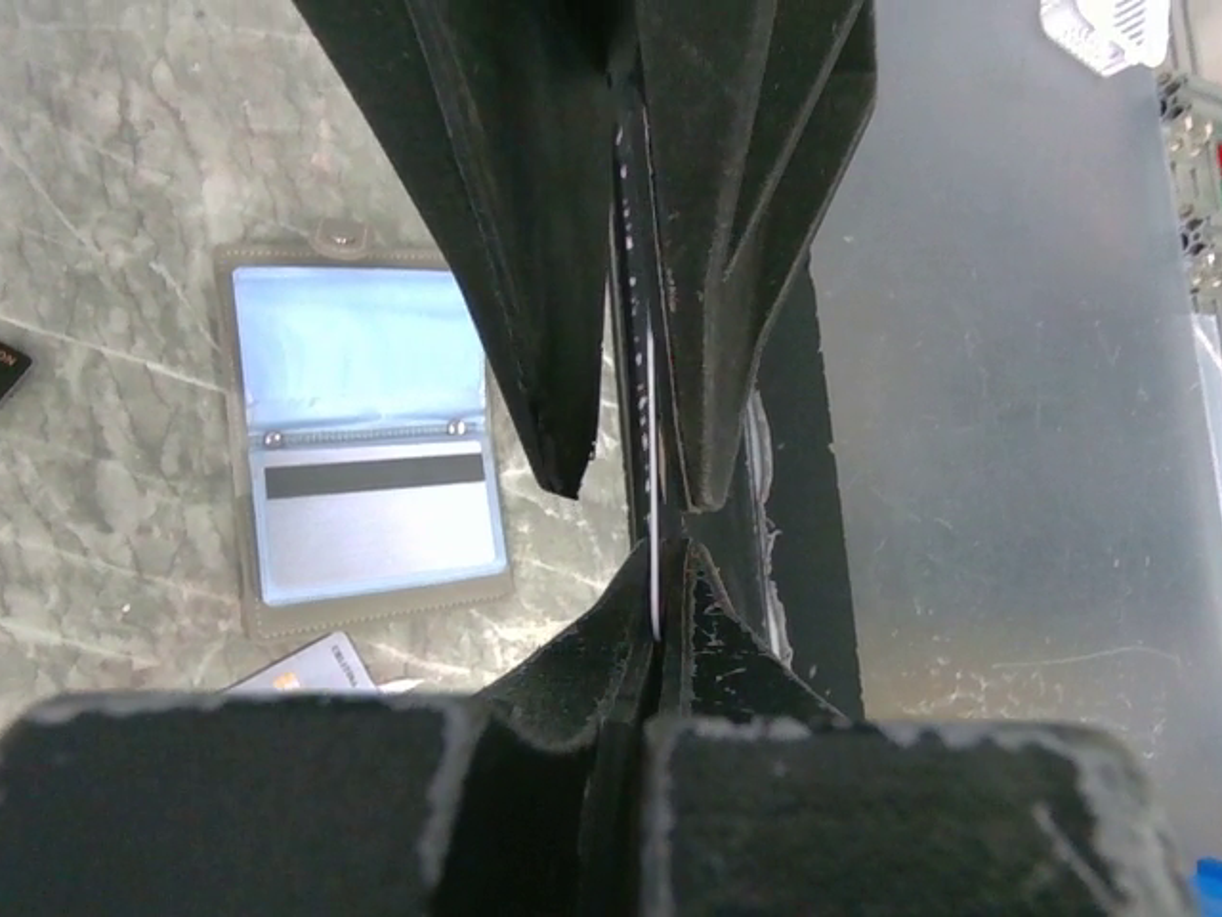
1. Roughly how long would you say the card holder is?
0.147 metres
